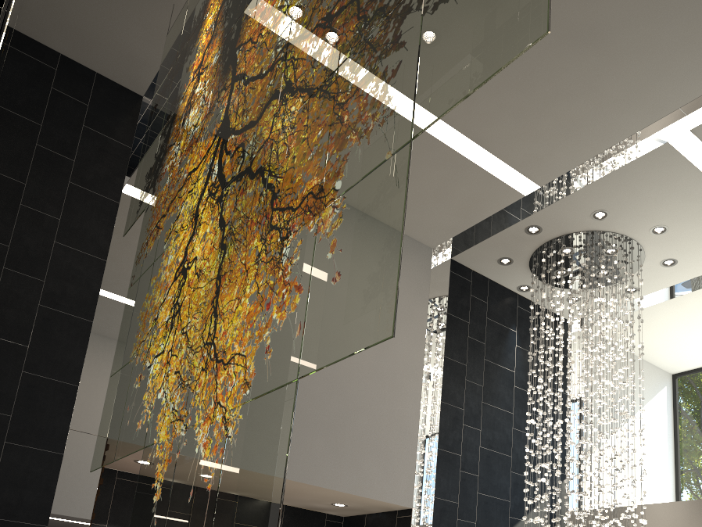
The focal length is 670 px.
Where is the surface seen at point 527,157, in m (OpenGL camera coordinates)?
(1.67, 0.96, -6.80)

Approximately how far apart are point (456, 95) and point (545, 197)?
18.8ft

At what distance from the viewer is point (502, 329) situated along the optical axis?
28.2 feet

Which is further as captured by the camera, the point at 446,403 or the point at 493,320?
the point at 493,320

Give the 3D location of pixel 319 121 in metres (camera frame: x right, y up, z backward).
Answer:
(-0.11, 0.47, -2.52)

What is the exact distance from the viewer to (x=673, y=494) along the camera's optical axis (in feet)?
31.8

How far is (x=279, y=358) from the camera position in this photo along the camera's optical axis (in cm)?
212

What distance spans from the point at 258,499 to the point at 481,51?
1318 mm

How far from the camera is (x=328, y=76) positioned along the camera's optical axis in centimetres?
258

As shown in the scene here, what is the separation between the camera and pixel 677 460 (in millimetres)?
9975

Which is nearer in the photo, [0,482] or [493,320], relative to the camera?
[0,482]

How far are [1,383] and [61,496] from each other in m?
0.94

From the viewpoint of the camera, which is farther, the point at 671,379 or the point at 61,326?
the point at 671,379

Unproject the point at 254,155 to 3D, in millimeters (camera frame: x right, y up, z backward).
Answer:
(-396, 425, -2993)

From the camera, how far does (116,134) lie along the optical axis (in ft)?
21.0

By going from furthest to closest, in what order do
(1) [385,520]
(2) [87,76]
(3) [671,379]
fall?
(3) [671,379] → (1) [385,520] → (2) [87,76]

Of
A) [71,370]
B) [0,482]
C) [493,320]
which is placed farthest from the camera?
[493,320]

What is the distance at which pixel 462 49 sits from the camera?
6.14 feet

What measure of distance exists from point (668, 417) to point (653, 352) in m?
1.16

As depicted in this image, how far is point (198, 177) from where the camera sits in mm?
3639

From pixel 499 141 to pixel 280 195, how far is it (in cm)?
446

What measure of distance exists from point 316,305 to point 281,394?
29cm

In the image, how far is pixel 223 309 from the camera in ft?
8.83
